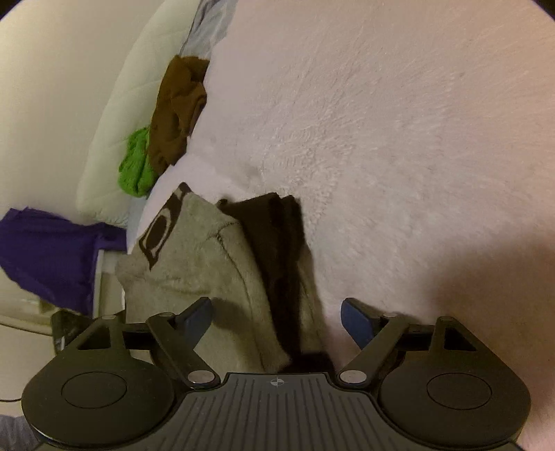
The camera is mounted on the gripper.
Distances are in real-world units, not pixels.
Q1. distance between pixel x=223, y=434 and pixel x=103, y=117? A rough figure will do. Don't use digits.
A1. one hundred two centimetres

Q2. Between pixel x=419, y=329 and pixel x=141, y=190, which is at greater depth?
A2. pixel x=141, y=190

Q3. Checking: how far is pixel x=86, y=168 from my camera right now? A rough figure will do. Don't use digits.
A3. seventy-seven centimetres

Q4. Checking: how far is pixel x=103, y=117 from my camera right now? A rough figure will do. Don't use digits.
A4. sixty-eight centimetres

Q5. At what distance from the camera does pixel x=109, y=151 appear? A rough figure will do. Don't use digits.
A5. seventy-five centimetres

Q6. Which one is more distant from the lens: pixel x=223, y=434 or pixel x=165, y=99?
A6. pixel x=165, y=99

